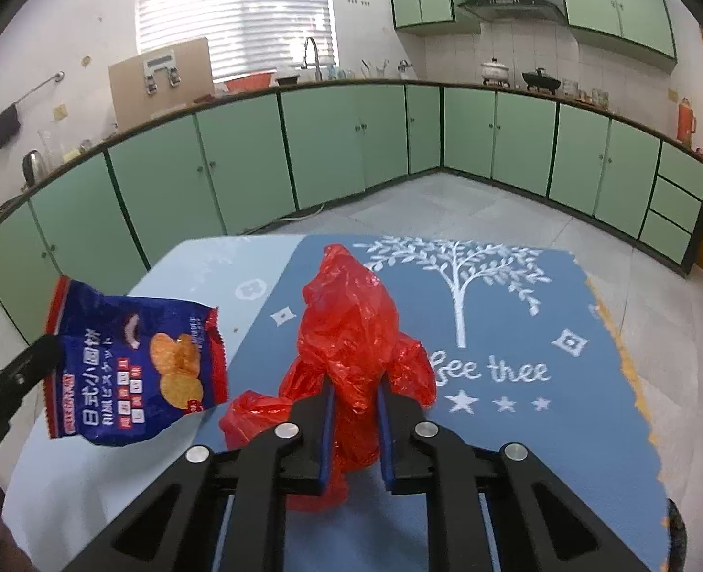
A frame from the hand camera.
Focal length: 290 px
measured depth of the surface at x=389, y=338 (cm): 12
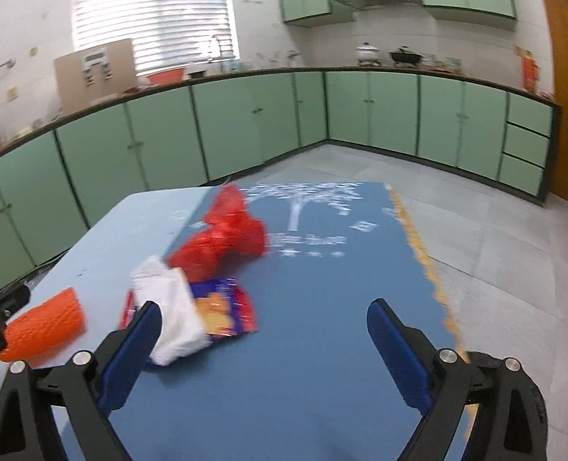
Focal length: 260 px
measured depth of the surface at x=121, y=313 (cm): 24
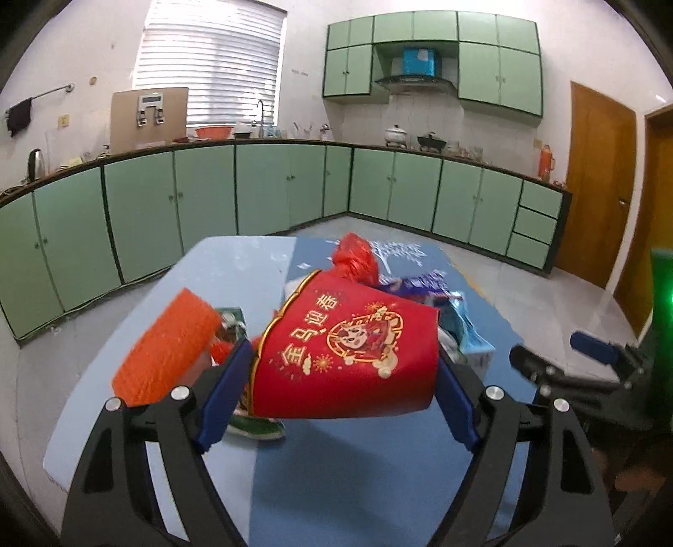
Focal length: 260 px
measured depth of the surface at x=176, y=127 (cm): 121
